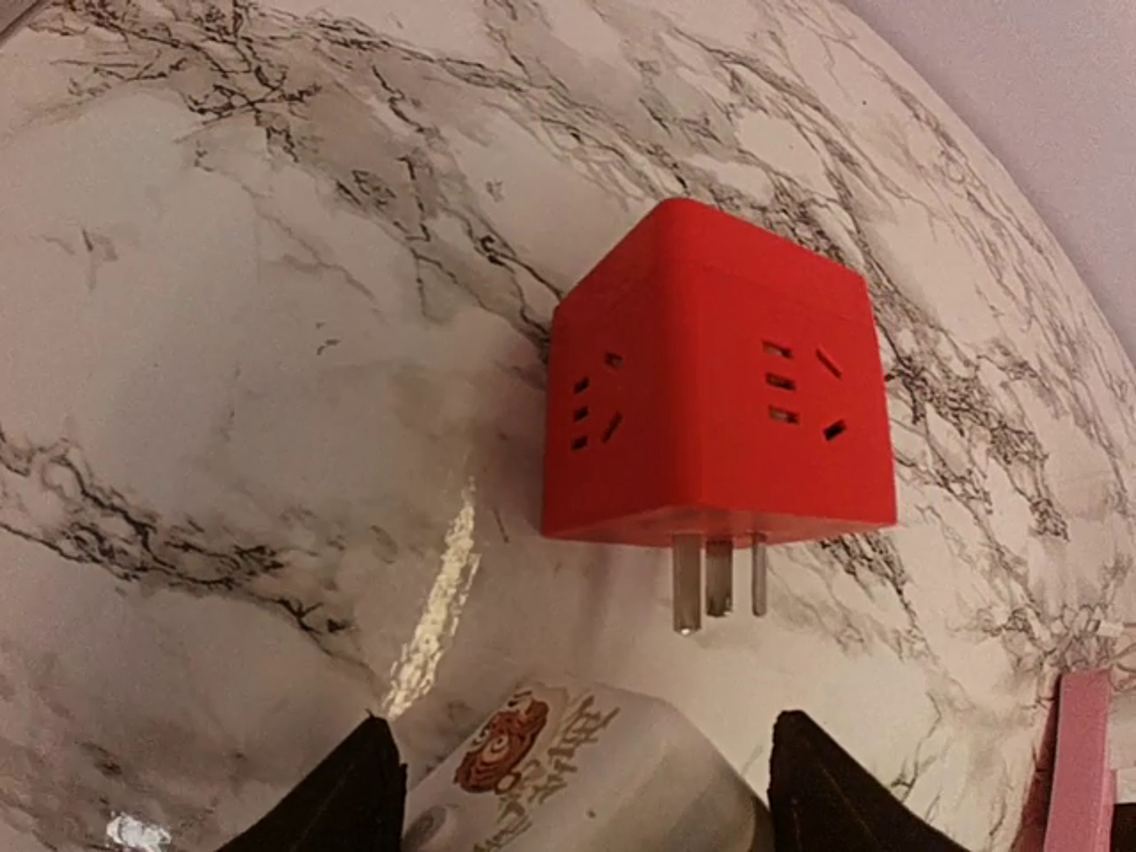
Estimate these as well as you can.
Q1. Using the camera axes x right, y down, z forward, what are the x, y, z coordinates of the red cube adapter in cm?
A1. (2.2, -0.7, 9.7)

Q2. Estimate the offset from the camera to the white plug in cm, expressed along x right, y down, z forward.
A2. (-0.2, 5.3, 8.2)

